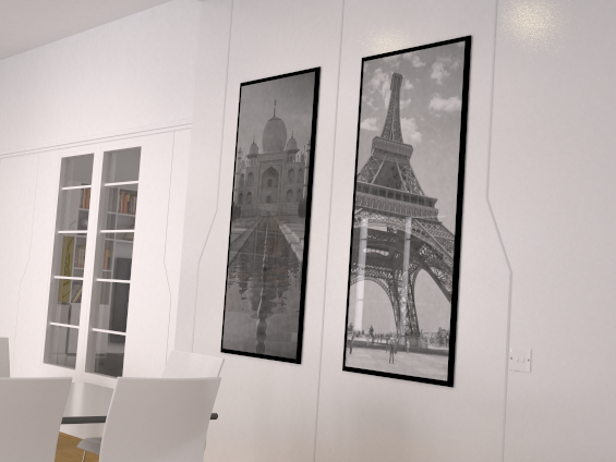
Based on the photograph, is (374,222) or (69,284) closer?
(374,222)

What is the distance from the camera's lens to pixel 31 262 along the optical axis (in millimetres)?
8858

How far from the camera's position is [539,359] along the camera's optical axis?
4.48 metres

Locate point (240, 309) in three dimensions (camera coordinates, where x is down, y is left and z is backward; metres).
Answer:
(0.50, 0.43, -6.14)

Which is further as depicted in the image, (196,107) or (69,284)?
(69,284)

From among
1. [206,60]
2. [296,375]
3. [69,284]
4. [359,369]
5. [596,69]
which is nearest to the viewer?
[596,69]

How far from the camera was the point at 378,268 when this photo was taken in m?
5.27

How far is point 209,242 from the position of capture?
21.3ft

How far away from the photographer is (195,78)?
681 centimetres

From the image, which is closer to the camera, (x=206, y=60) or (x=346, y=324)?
(x=346, y=324)

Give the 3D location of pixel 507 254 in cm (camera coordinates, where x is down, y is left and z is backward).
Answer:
(11, -95, -467)

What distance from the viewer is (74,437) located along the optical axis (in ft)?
25.8

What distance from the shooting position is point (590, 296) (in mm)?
4317

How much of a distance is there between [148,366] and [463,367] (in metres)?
3.11

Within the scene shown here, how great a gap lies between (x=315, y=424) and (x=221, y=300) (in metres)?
1.18

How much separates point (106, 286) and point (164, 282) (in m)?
0.92

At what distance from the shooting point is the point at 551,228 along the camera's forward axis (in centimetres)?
450

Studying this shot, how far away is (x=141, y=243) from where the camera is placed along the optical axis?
293 inches

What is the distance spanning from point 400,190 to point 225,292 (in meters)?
1.63

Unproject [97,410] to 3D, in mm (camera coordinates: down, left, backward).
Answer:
(771, 905, -4134)

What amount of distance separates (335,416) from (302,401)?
0.28m

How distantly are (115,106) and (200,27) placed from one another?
57.9 inches

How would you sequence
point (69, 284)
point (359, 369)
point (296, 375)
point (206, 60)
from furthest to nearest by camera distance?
1. point (69, 284)
2. point (206, 60)
3. point (296, 375)
4. point (359, 369)
